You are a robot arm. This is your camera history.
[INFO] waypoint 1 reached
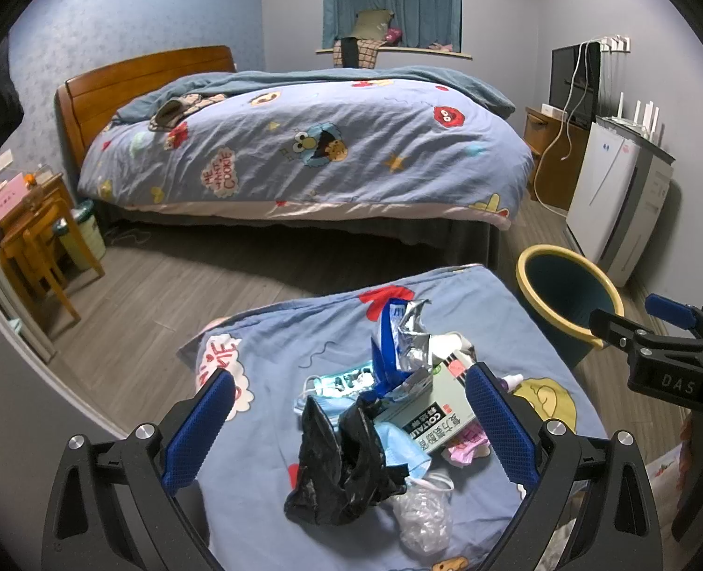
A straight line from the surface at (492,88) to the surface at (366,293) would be 74 centimetres long.
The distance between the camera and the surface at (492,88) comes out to 63 centimetres.
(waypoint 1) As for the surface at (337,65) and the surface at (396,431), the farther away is the surface at (337,65).
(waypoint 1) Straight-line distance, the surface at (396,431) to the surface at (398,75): 89 centimetres.
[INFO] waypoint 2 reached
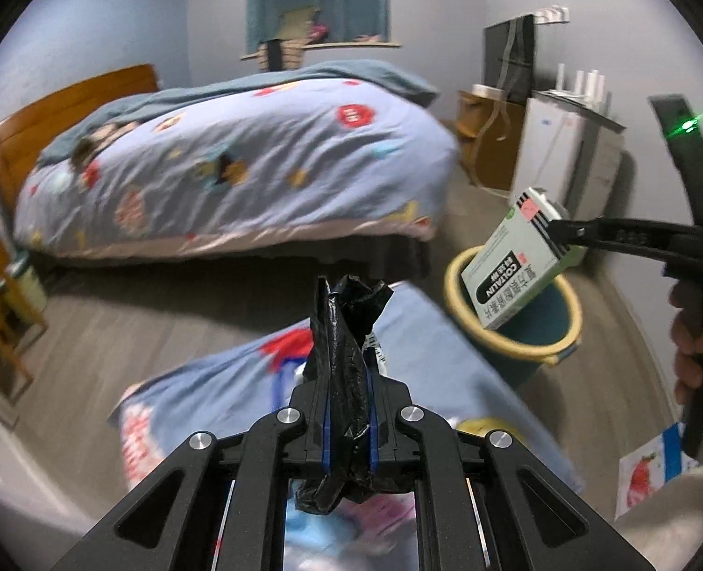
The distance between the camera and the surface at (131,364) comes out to 62 centimetres.
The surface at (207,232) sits 62 centimetres from the camera.
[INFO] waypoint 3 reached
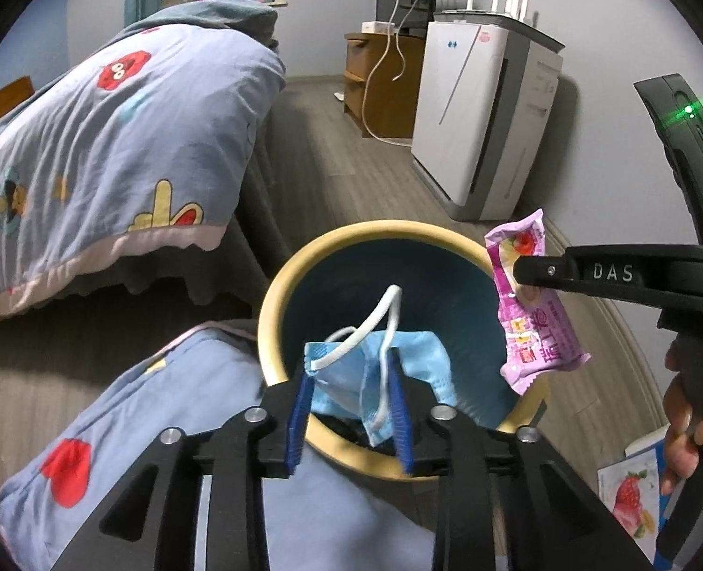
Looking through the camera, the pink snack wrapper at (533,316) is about 16 centimetres away.
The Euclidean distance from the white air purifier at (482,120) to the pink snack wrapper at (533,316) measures 60 centimetres.
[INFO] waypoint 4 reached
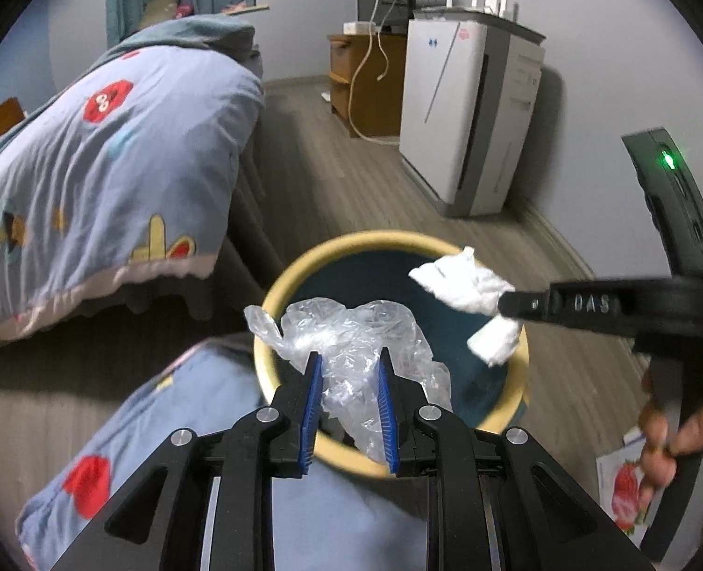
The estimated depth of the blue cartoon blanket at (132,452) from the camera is 18 centimetres.
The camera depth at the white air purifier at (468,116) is 56 centimetres.
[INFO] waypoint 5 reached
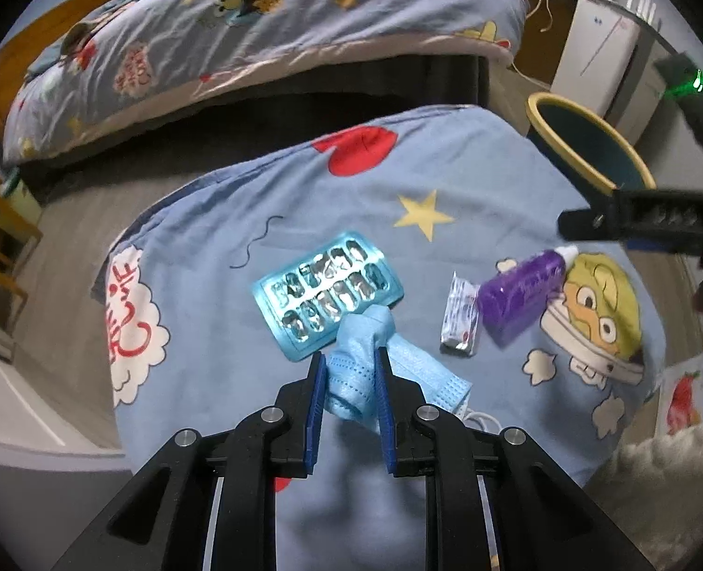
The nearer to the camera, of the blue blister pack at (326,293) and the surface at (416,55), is the blue blister pack at (326,293).
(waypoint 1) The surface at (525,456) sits 6 centimetres from the camera.
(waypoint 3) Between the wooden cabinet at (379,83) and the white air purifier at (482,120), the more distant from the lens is the wooden cabinet.
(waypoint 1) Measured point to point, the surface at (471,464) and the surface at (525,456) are 27 centimetres apart.
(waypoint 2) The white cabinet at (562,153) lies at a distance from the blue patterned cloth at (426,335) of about 80 centimetres.
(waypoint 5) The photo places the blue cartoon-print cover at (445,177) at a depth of 26 centimetres.
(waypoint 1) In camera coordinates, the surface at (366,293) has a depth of 46 centimetres.
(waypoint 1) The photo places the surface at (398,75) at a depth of 69 centimetres.
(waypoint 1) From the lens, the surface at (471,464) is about 26 centimetres away.
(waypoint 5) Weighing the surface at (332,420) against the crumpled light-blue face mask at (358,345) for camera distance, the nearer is the crumpled light-blue face mask at (358,345).
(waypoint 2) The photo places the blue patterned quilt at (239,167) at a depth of 56 centimetres.
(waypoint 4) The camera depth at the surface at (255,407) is 23 centimetres.
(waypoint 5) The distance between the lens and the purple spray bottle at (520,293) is 17 centimetres.
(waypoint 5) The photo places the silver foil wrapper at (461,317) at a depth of 19 centimetres.
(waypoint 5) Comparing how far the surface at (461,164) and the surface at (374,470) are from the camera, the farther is the surface at (461,164).
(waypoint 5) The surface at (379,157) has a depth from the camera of 27 centimetres.
